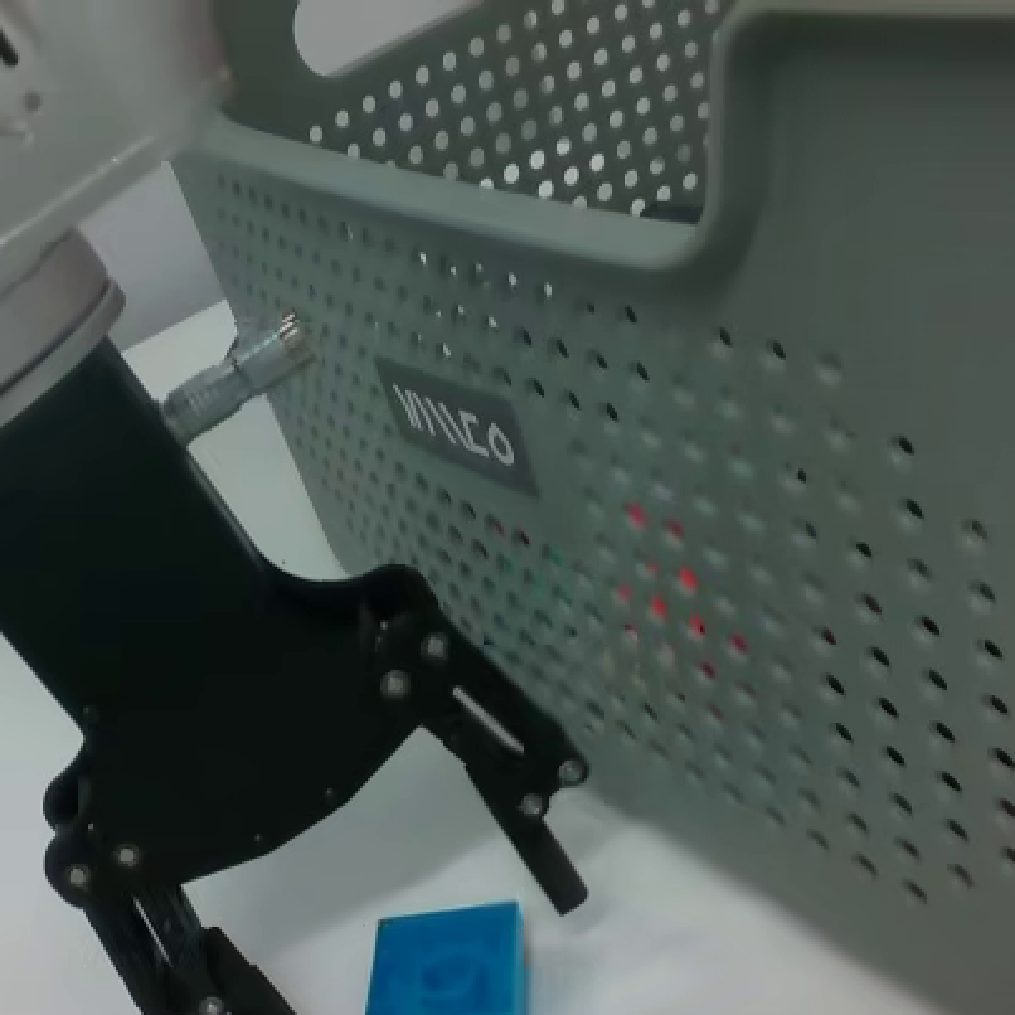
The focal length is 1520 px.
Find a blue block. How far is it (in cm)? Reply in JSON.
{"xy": [449, 978], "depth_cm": 31.7}
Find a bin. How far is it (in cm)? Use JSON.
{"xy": [789, 429], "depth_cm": 21.8}
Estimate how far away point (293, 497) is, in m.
0.526
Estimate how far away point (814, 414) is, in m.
0.212
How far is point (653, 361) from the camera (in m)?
0.235
